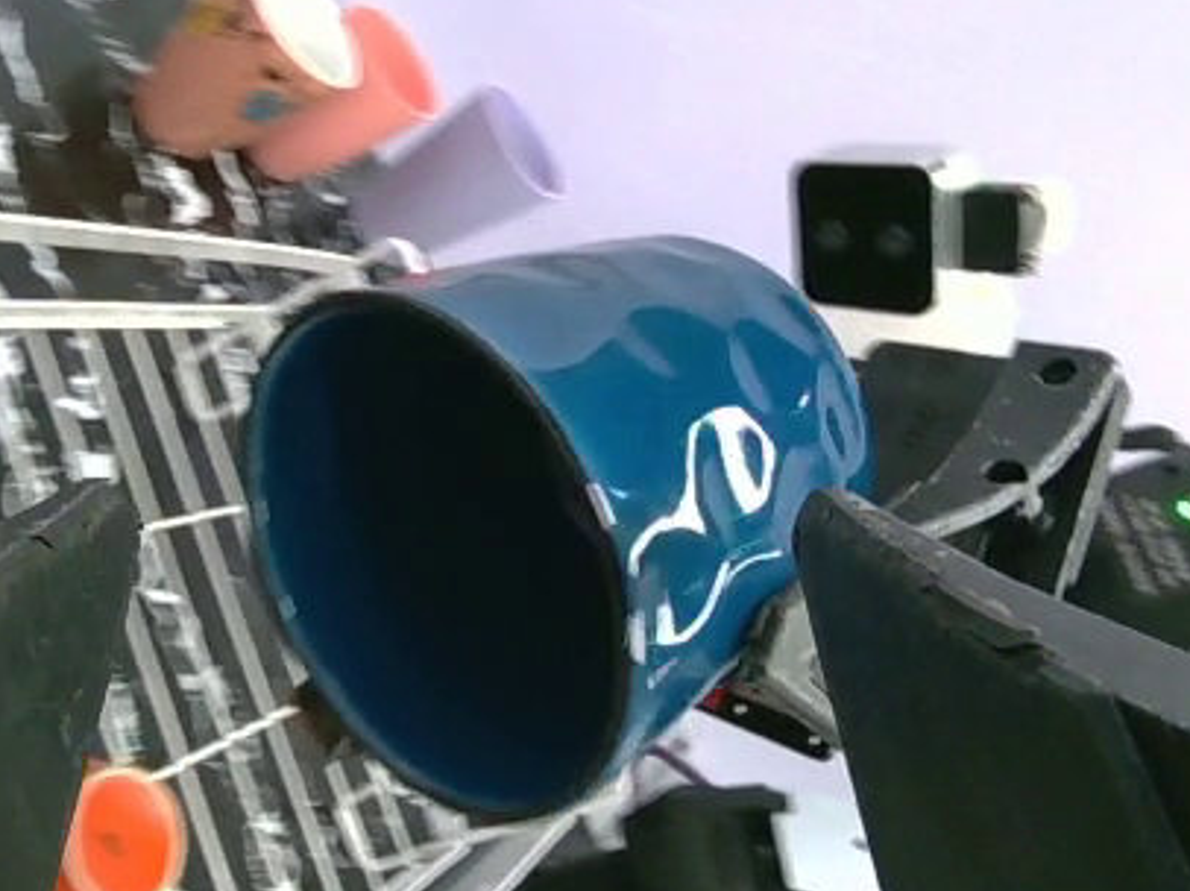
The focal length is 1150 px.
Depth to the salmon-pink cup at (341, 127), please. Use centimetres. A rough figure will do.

The salmon-pink cup at (341, 127) sits about 68 centimetres away.

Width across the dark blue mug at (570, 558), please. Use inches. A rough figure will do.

I'd say 4 inches.

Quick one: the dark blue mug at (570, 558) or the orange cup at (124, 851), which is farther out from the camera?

The orange cup is farther.

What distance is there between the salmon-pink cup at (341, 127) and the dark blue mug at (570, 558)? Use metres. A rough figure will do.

I'd say 0.50 metres.

